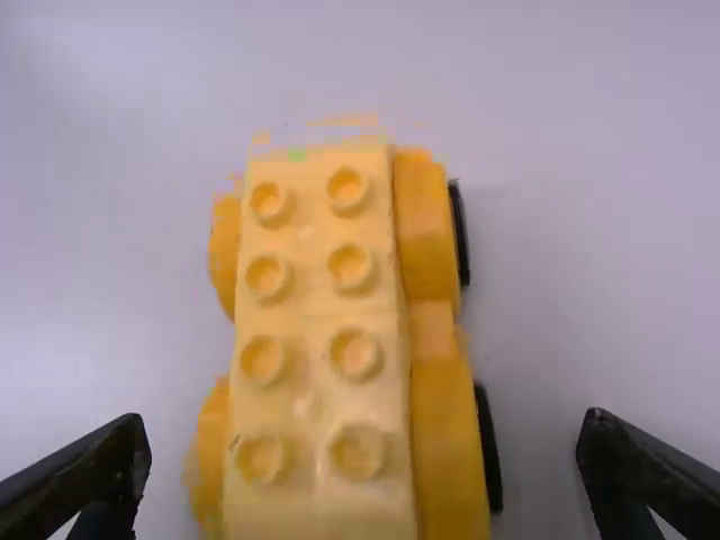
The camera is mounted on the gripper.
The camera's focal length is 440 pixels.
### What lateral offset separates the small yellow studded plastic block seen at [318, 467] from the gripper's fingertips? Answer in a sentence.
Seen from the wrist camera, the small yellow studded plastic block seen at [318, 467] is offset from the fingertips by 0.7 centimeters left.

